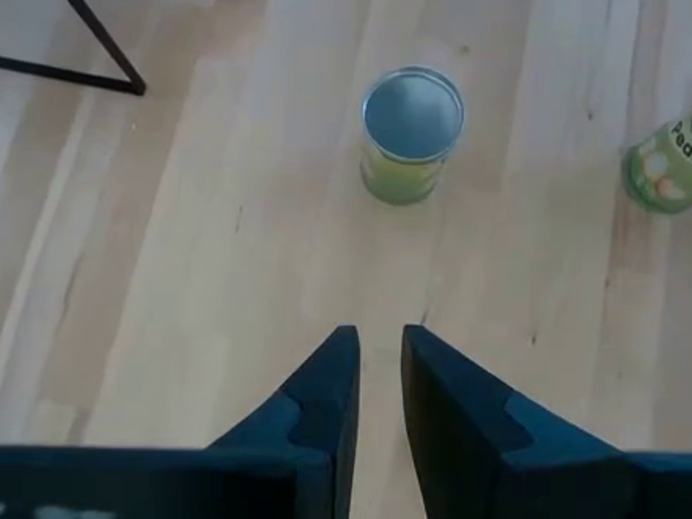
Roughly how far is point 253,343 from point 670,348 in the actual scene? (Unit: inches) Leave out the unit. 12.9
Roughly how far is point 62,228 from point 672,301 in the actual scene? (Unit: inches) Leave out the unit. 19.9
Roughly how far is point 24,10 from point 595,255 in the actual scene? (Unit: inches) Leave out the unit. 21.9
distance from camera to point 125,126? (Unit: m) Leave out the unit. 0.439
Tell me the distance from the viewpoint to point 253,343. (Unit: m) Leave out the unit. 0.404
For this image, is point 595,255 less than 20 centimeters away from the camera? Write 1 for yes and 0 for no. 0
